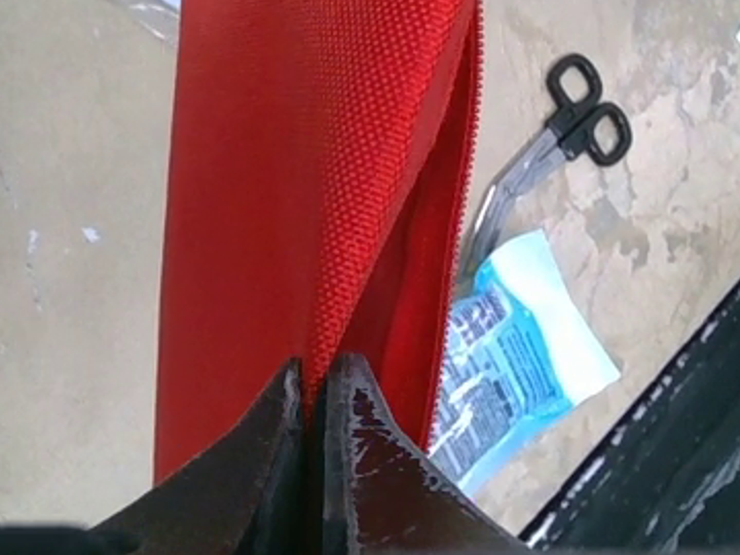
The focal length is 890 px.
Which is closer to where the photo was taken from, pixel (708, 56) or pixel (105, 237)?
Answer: Pixel (105, 237).
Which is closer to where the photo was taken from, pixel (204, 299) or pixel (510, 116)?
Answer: Pixel (204, 299).
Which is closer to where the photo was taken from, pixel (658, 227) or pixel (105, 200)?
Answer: Pixel (105, 200).
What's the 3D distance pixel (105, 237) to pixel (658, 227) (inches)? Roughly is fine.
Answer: 12in.
